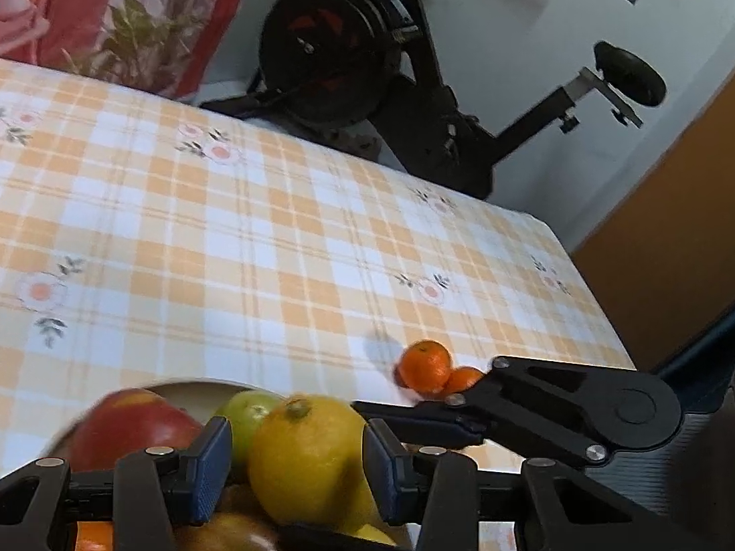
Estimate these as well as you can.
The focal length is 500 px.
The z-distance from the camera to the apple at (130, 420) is 19 centimetres.
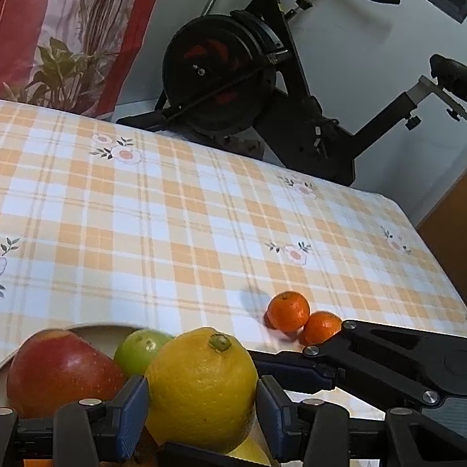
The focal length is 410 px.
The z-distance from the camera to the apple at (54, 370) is 20 centimetres.
